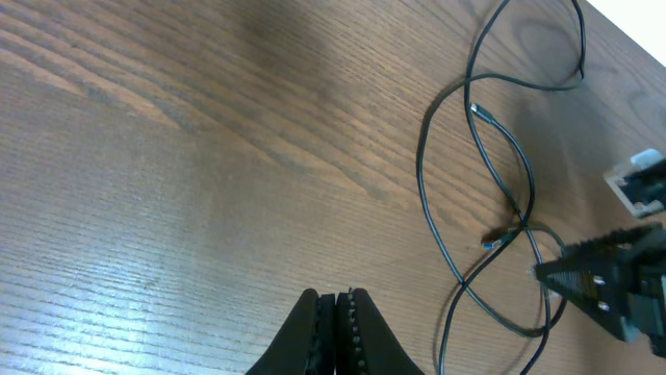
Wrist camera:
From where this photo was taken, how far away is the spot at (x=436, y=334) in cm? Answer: 32.8
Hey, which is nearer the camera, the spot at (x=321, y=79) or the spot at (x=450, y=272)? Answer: spot at (x=321, y=79)
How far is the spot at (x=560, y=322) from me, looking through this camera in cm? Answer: 40.1
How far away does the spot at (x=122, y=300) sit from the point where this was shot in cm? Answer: 22.5
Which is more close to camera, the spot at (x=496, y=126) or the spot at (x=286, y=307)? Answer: spot at (x=286, y=307)
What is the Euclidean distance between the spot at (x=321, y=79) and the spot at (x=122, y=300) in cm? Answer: 22.3
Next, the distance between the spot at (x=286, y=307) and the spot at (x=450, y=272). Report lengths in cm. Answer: 16.8
